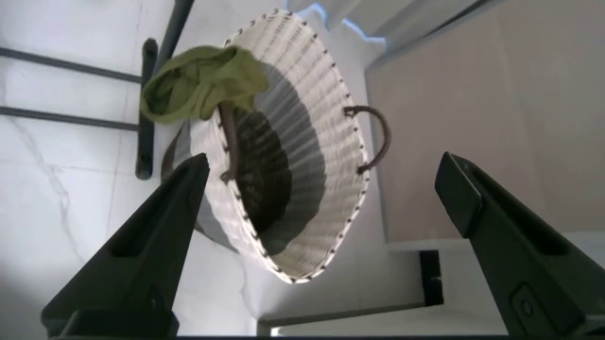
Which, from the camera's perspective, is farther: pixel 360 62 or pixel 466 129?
pixel 360 62

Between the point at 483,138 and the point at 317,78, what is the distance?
65.4 centimetres

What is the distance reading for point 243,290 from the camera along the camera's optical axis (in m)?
0.909

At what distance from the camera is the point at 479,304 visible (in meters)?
1.129

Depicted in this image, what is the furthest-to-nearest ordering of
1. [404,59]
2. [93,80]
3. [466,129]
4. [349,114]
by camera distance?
1. [404,59]
2. [466,129]
3. [93,80]
4. [349,114]

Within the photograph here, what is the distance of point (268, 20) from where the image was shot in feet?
2.018

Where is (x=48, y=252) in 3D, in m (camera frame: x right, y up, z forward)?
(-0.573, -0.190, 0.682)

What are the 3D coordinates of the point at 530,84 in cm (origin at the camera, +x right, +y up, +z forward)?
(70.1, 25.8, 92.9)

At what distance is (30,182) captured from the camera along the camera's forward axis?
0.693 m

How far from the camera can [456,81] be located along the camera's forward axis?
1.102 metres

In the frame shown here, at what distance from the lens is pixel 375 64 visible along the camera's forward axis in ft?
4.517

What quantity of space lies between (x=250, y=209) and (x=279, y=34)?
51.3 cm

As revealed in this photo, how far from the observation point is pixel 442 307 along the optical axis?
3.959 feet

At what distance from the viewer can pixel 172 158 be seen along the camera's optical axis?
28.66 inches

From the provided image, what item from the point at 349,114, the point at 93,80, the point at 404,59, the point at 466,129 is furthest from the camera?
the point at 404,59

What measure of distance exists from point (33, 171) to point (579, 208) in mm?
1382

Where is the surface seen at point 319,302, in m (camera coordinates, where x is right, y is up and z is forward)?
(0.062, -0.455, 1.038)

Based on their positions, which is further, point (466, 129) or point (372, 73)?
point (372, 73)

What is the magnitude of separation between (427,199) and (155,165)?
36.64 inches

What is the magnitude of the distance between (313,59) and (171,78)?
1.087ft

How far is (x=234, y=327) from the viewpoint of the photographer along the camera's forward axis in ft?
2.865

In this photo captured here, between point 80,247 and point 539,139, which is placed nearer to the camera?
point 80,247

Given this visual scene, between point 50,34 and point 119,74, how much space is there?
0.175m
